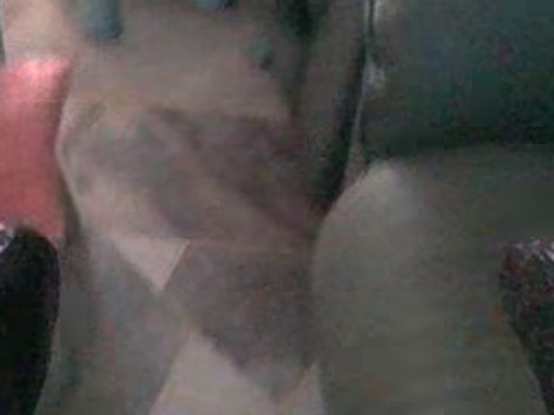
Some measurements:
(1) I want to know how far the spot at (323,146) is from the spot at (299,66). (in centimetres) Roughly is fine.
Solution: 18 cm
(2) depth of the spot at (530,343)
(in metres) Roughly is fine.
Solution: 0.10 m
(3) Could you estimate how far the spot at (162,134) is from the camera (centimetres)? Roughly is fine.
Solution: 125 cm
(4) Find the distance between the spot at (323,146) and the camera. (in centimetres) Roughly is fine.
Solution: 98 cm
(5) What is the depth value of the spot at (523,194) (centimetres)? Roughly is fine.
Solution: 53 cm
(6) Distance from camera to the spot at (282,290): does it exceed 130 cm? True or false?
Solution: false
